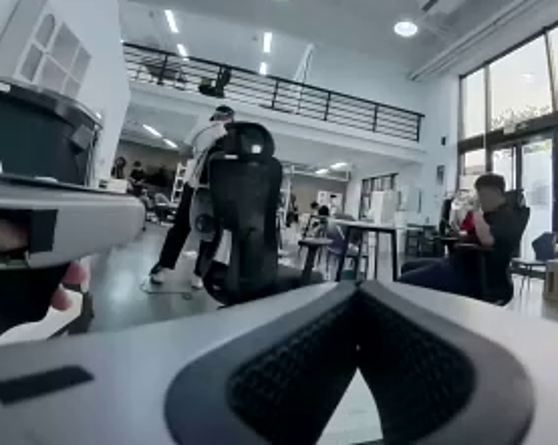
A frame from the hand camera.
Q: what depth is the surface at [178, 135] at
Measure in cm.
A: 630.0
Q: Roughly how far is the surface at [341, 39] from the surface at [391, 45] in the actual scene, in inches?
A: 48.3
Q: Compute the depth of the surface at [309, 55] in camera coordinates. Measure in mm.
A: 5983
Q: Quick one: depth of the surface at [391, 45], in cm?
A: 575.0
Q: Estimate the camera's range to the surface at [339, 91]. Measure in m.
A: 6.123
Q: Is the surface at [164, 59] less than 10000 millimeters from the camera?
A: Yes
